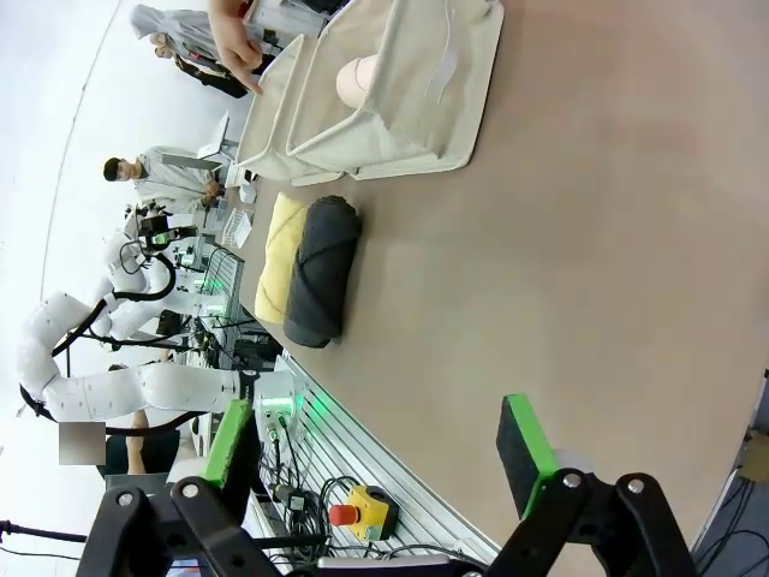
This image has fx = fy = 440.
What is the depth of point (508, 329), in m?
0.36
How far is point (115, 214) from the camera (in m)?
4.04
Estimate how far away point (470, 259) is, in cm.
41.3
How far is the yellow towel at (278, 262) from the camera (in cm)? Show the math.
Physical size: about 21.1 cm
Edges: (266, 320), (292, 200)
Size in pixels = sqrt((292 - 266)^2 + (320 - 200)^2) = 123 px
Depth = focal length * physical size / size in pixels = 440 * 21.1 / 123 = 75.5 cm
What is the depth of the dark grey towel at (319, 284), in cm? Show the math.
Physical size: about 20.7 cm
Edges: (308, 346), (337, 198)
Size in pixels = sqrt((337 - 308)^2 + (346 - 198)^2) = 151 px
Depth = focal length * physical size / size in pixels = 440 * 20.7 / 151 = 60.3 cm
